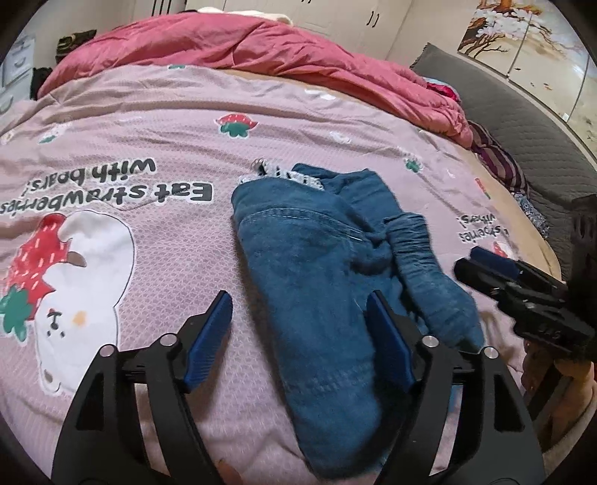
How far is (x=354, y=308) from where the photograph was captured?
0.354ft

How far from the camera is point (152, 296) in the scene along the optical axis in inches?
4.81

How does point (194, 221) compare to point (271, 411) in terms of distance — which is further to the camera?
point (194, 221)

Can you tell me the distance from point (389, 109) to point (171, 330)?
815 millimetres

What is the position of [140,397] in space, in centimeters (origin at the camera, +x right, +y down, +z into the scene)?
(-8.4, 8.5, 7.9)

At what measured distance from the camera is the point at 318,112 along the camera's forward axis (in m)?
0.362

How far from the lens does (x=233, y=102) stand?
292mm

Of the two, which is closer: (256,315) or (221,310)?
(221,310)

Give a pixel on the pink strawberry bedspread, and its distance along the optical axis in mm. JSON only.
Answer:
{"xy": [149, 142], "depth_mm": 194}

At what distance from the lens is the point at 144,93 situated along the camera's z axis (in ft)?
0.814

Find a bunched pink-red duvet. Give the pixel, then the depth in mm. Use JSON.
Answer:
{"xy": [243, 49], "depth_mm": 484}

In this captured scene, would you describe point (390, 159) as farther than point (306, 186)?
Yes

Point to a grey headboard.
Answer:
[522, 112]

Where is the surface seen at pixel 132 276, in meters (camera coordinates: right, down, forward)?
(-0.112, 0.026, 0.125)

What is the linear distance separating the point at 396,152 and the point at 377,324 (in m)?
0.348

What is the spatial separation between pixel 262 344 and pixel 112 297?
0.103 meters

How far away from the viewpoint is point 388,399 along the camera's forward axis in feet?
0.253

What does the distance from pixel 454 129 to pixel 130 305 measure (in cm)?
117.4

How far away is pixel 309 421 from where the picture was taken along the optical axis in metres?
0.076

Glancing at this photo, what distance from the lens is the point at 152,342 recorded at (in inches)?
4.05
